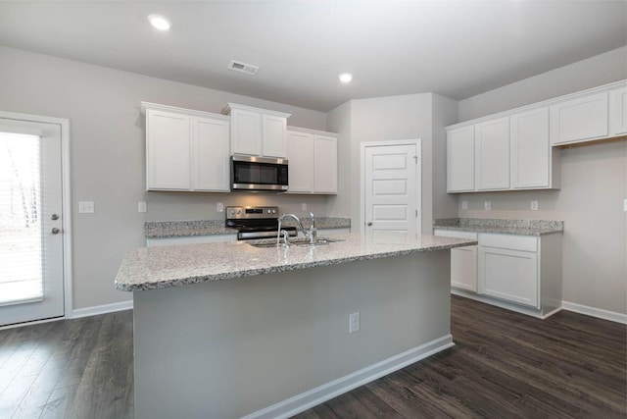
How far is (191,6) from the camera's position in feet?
7.30

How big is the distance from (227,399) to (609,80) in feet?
14.3

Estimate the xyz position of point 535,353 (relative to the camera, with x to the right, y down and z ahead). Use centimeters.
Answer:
(174, 113, 230)

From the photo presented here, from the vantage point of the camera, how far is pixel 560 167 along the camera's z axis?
10.8ft

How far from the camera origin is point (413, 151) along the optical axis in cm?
408

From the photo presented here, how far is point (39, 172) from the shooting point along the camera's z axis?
2932 millimetres

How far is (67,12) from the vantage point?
2293 mm

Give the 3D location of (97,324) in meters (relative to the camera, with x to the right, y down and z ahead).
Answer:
(-2.13, 1.13, 2.90)

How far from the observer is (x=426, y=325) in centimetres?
231

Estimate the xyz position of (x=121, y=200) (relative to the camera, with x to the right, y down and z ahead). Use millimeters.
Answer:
(-2164, -100, 3316)

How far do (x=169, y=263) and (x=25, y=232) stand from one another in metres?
2.59

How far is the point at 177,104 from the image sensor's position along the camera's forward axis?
3611 mm

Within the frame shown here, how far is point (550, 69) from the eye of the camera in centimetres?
331

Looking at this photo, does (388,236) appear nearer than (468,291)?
Yes

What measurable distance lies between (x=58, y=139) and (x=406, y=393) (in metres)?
3.88

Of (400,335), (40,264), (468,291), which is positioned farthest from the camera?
(468,291)

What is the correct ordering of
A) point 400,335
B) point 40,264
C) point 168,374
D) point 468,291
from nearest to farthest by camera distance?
point 168,374 < point 400,335 < point 40,264 < point 468,291

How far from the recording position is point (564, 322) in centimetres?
293

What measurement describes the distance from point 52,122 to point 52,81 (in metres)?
0.42

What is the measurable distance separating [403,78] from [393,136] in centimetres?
83

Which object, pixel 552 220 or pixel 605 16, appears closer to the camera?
pixel 605 16

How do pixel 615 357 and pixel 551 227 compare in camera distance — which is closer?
pixel 615 357

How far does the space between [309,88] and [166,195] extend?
224 centimetres
